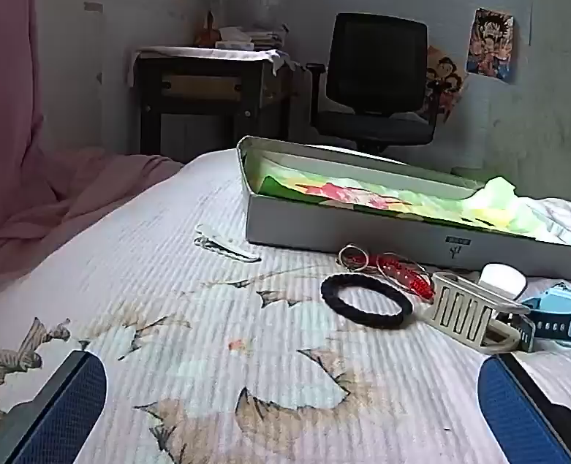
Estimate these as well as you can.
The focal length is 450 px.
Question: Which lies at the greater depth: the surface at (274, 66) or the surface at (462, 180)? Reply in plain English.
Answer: The surface at (274, 66) is deeper.

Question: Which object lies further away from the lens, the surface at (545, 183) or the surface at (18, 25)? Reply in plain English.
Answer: My answer is the surface at (545, 183).

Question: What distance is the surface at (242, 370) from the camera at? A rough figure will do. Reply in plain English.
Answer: 195 mm, roughly.

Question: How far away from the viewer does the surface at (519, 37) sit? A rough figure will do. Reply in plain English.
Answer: It's roughly 2043 mm from the lens.

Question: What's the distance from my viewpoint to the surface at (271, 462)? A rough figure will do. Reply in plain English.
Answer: It's 154 mm away.

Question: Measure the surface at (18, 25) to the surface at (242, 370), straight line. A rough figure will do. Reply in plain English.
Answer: roughly 642 mm

